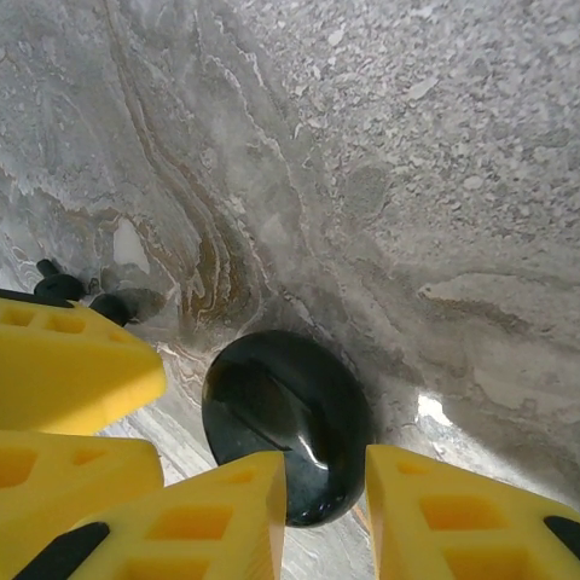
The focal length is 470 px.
Tool tip moves 36 millimetres along its heading. Still short of the black round disc at pixel (278, 393) afterwards?
Answer:
No
Could you tell me how far to the left or right the black round disc at pixel (278, 393) is from the fingers, in mm?
Answer:
Looks like 10 millimetres to the left.
